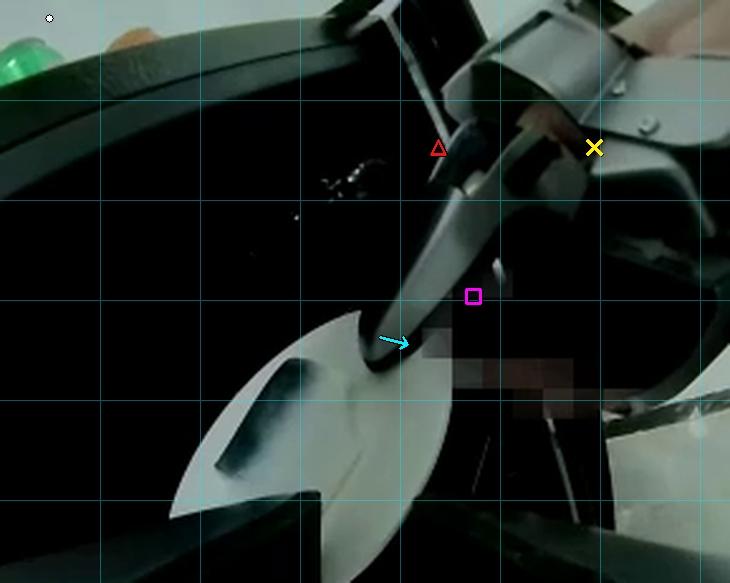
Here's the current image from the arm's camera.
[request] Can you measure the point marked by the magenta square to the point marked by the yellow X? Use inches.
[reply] I'd say 2.6 inches.
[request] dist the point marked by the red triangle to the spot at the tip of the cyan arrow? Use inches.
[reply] 7.5 inches or so.
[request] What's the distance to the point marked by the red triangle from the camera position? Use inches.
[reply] That's 10.9 inches.
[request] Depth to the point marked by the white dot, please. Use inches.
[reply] It's about 16.6 inches away.
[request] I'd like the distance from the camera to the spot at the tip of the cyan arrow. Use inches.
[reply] The spot at the tip of the cyan arrow sits about 5.5 inches away.
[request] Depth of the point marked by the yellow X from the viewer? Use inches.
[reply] The camera is 4.0 inches from the point marked by the yellow X.
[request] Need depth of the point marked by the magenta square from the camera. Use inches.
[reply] I'd estimate 5.5 inches.
